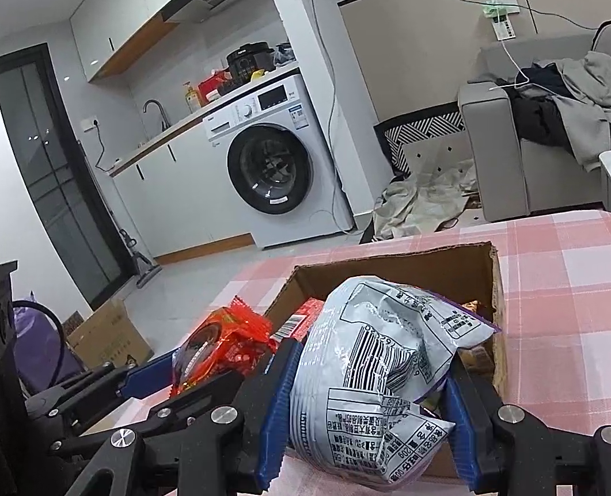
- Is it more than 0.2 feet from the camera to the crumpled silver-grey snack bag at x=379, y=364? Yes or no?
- yes
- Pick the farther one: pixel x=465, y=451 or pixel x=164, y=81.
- pixel x=164, y=81
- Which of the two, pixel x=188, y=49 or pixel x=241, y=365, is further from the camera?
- pixel x=188, y=49
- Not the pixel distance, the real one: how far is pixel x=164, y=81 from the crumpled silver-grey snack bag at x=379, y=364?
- about 12.8 feet
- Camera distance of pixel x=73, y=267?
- about 8.8 feet
